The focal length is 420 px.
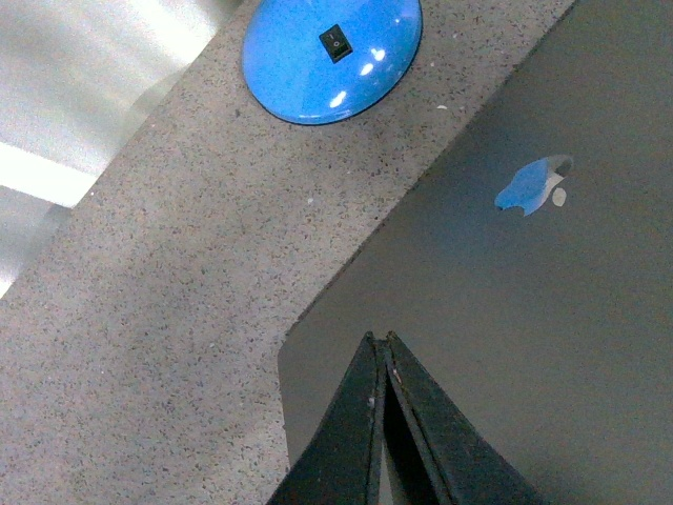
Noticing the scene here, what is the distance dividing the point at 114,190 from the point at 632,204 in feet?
1.227

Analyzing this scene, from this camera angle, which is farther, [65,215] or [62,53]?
[65,215]

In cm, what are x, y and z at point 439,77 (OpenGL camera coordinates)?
(6.9, 12.2, -28.2)

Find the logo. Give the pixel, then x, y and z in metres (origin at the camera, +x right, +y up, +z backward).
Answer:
(533,189), at (0.112, 0.039, -0.237)

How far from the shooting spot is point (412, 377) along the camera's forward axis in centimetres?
8.1

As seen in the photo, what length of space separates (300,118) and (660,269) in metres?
0.235

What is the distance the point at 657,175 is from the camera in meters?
0.216

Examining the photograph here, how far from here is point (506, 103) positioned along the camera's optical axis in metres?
0.257

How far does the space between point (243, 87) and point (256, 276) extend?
15.6 centimetres

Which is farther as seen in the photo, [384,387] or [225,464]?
[225,464]

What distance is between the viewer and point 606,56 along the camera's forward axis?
0.241m

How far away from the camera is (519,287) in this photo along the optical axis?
22.7cm

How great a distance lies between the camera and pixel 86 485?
30.4cm

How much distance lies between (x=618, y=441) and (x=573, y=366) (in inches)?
1.47

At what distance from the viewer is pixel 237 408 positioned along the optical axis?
27.9cm

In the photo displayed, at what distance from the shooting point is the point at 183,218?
327 mm

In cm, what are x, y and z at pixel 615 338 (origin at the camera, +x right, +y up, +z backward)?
(13.8, -3.9, -20.6)
